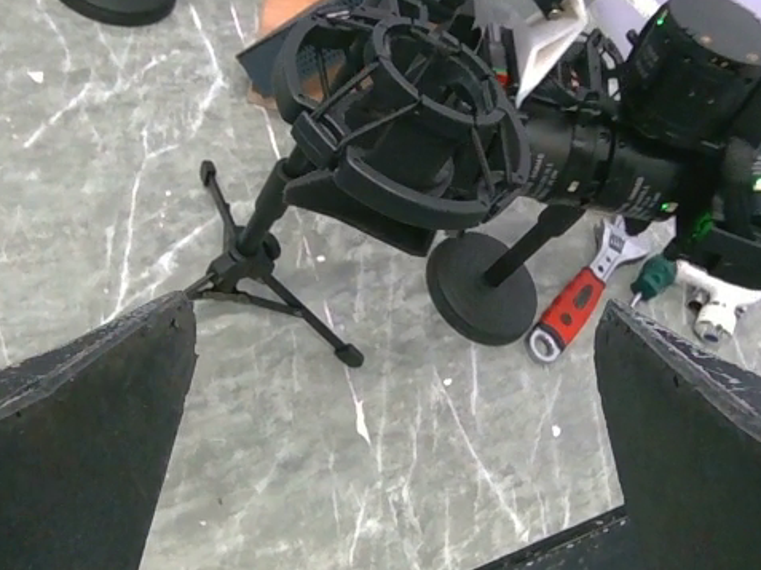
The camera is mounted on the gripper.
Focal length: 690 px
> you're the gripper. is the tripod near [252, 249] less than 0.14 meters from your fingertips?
no
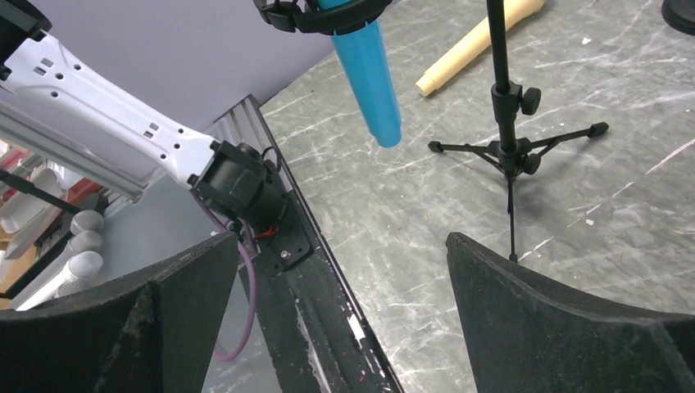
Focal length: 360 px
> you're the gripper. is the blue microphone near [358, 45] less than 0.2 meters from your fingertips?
yes
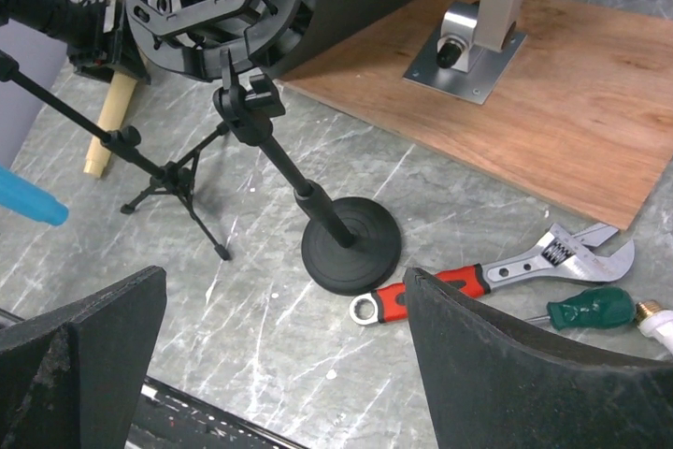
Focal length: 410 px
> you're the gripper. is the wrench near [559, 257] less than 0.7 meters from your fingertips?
yes
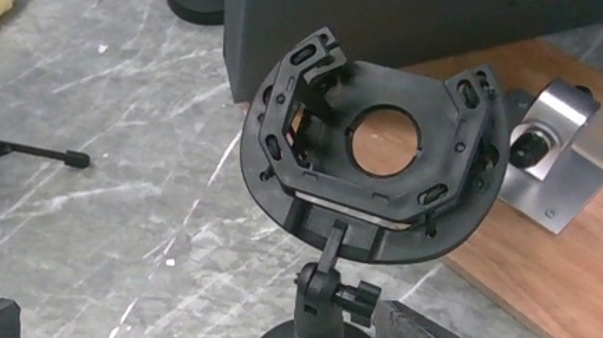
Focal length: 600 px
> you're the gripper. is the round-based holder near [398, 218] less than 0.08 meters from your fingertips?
no
